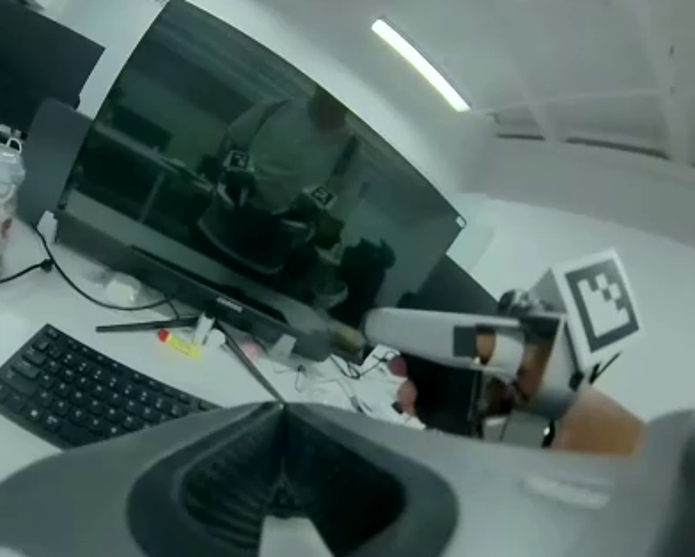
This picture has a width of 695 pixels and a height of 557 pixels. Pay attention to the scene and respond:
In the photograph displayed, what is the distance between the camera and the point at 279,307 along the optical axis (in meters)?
0.436

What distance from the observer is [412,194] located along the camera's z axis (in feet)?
1.495

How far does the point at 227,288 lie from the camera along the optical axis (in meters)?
0.387

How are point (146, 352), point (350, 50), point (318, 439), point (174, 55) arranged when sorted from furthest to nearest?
point (350, 50), point (146, 352), point (174, 55), point (318, 439)

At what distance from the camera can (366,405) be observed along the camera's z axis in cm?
62.4

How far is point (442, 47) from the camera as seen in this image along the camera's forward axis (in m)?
2.406

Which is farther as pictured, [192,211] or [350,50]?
[350,50]

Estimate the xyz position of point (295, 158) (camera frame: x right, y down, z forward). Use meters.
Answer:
(-0.069, -0.171, 0.355)

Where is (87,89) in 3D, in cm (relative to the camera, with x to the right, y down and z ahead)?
(-251.3, -199.5, 153.1)

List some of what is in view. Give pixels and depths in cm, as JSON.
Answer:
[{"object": "keyboard", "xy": [78, 385], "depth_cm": 17.2}]

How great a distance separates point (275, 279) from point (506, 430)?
0.350m

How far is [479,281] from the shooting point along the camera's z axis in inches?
111.45

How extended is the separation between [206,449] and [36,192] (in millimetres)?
611

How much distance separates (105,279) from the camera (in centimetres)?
35.2

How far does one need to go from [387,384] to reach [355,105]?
9.887ft

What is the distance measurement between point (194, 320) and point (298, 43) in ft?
10.605

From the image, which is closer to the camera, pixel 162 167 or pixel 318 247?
pixel 162 167

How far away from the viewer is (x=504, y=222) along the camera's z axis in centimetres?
292.2
